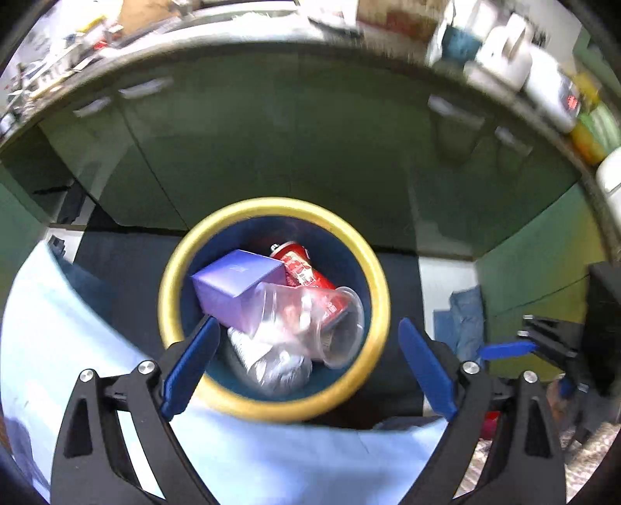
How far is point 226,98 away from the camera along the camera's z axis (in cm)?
37.6

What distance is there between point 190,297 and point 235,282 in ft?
0.210

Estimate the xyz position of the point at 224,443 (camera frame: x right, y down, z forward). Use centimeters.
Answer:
(-6.3, 14.1, 12.9)

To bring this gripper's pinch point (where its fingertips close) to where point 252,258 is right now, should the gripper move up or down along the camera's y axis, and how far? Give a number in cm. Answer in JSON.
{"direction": "up", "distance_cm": 3.0}

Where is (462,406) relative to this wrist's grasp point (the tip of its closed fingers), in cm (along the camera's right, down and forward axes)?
(4.6, 1.0, -8.1)

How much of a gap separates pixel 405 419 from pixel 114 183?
101.9 centimetres

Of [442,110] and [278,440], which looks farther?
[442,110]

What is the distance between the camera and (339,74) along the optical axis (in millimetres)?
326

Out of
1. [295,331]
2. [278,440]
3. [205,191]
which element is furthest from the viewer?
[205,191]

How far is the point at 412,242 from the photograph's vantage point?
88.5 cm

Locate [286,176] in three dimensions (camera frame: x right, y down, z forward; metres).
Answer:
(-0.058, -0.204, 0.598)

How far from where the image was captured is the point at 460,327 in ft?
2.769

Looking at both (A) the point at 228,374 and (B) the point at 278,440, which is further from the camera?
(A) the point at 228,374

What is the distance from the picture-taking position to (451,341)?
33.39 inches

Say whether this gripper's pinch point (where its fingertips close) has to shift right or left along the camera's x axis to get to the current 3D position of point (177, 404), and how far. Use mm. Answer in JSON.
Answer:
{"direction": "left", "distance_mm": 45}

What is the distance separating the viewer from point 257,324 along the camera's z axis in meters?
0.239

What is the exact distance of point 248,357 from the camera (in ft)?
0.733

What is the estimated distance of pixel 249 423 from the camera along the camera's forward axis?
6.08 inches

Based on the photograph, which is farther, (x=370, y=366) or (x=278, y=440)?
(x=370, y=366)

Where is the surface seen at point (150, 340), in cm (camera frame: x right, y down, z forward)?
(-64.1, 34.5, 76.7)

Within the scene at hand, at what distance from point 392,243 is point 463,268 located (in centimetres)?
45.8

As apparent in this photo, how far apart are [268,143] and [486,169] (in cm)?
55.9

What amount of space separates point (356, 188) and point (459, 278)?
75.4 cm

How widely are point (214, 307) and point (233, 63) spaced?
0.402 meters

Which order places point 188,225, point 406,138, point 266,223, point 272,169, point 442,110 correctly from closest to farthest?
point 266,223 < point 442,110 < point 406,138 < point 272,169 < point 188,225

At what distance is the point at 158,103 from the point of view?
1.187ft

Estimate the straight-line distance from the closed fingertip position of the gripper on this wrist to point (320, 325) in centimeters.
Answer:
13.2
